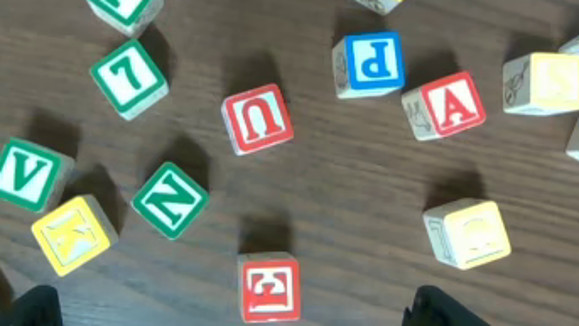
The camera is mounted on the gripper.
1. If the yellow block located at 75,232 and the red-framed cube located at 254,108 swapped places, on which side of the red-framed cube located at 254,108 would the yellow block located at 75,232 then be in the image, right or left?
right
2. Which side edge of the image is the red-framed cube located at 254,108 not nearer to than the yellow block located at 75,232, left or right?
left
